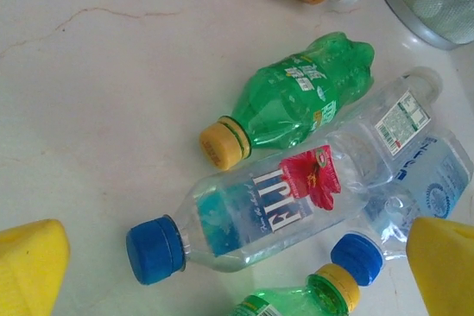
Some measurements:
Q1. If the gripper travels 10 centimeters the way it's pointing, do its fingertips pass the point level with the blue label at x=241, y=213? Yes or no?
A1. yes

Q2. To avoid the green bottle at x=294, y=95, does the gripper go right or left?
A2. left

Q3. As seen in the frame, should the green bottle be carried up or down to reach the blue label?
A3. down

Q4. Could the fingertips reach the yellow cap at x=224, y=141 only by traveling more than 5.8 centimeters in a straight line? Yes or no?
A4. yes

